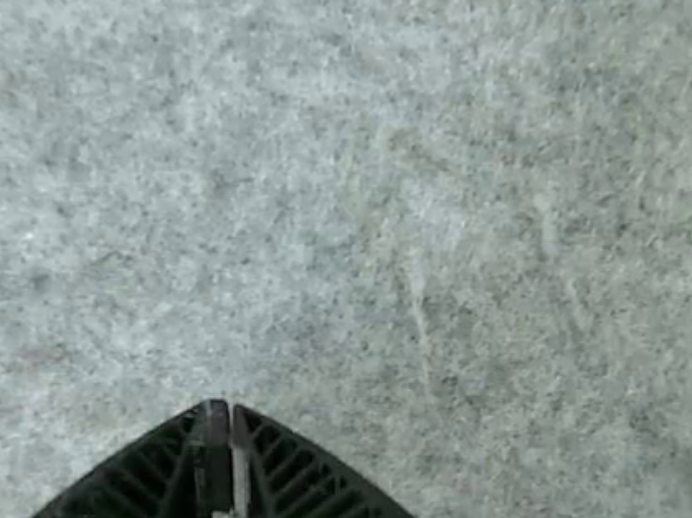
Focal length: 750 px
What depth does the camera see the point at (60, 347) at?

5.8 in.

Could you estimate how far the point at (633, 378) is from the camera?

6.5 in.

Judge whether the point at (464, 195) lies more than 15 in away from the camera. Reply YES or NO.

NO.

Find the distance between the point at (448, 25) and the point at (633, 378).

3.3 in.

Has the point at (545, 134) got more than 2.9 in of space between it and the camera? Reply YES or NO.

YES.

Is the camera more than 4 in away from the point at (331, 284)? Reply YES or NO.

YES.

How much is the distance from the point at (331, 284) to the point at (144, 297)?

1.5 in.

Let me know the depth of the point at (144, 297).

5.9 in.

